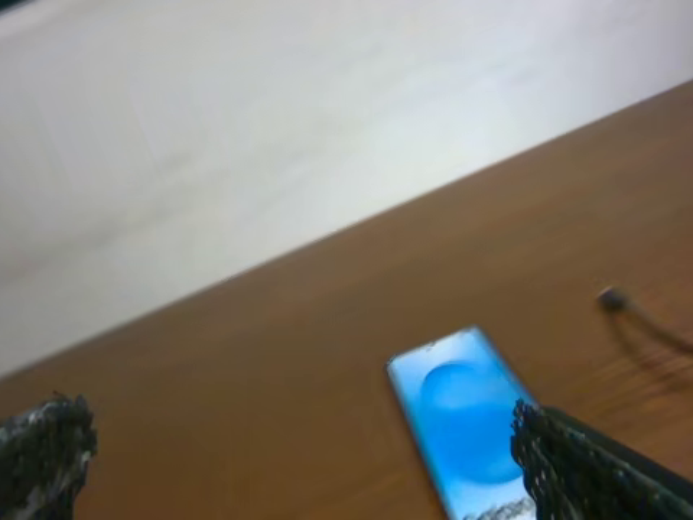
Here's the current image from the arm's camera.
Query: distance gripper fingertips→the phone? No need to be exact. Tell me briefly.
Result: Something like 26 cm.
